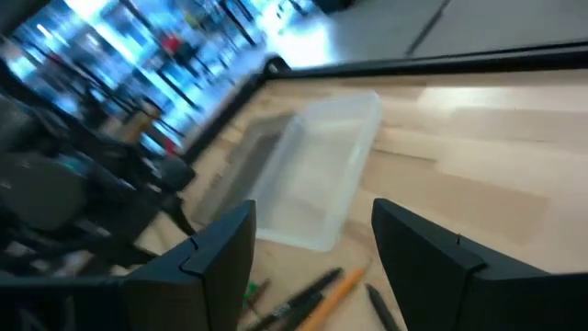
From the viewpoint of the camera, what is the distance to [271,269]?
0.340 m

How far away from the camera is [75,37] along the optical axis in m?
3.250

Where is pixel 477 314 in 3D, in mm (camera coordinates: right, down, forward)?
(36, 29, 57)

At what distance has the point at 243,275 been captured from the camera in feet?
0.285

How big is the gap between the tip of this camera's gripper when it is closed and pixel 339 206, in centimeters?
21.3

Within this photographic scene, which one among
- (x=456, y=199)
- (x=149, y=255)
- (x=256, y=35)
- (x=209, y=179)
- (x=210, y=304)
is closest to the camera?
(x=210, y=304)

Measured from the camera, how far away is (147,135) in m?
1.596

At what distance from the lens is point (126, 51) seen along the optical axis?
3.487 metres

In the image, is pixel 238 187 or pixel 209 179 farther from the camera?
pixel 209 179

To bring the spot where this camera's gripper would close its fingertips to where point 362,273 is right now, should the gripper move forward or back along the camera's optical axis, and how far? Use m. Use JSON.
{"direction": "forward", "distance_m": 0.162}

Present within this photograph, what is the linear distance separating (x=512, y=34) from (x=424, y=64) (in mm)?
1546

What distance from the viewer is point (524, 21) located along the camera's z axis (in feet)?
4.936

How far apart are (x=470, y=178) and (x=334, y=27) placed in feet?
10.335

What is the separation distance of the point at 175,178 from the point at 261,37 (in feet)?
13.821

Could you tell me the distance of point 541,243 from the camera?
0.675 feet

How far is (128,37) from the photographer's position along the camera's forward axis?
349.0 cm

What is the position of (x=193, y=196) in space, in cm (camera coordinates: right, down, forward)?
(-19.5, 6.1, 58.7)

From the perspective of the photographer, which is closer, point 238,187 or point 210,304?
point 210,304

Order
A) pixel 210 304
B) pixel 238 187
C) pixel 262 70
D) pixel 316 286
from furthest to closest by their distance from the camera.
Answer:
pixel 262 70 > pixel 238 187 > pixel 316 286 > pixel 210 304

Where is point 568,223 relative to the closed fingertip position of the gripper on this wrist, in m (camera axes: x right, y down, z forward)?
(0.179, 0.022, 0.095)

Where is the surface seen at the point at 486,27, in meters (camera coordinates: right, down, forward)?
(1.081, -0.769, 1.656)

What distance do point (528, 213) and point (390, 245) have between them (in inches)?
7.73

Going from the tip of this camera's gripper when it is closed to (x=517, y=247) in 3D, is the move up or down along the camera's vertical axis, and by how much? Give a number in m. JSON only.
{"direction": "down", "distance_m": 0.041}

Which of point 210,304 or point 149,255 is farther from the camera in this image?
point 149,255

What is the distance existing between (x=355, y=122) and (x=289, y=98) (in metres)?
0.220

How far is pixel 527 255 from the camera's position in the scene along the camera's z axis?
0.206 metres

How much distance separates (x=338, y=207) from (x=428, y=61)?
23.0cm
